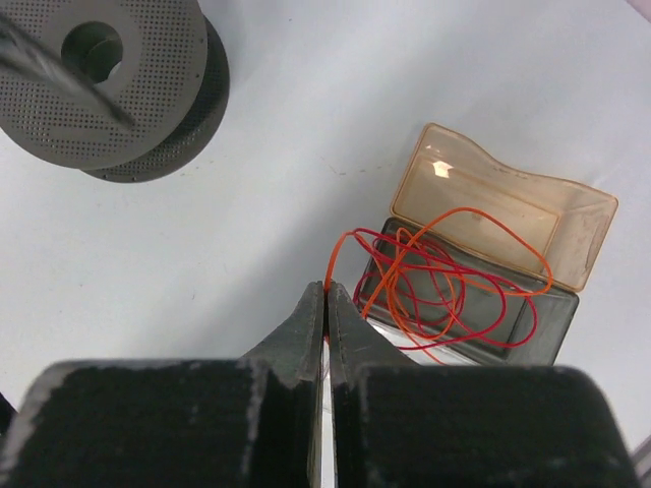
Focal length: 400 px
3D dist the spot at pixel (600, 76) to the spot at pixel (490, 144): 12.2 centimeters.
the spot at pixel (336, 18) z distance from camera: 38.8 centimeters.
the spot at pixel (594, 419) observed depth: 3.2 centimeters.
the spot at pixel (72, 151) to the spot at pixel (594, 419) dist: 39.4 centimeters.
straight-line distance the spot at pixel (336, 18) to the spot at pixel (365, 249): 22.9 centimeters.
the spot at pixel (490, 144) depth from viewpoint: 37.5 centimeters.
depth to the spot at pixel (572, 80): 37.3 centimeters.
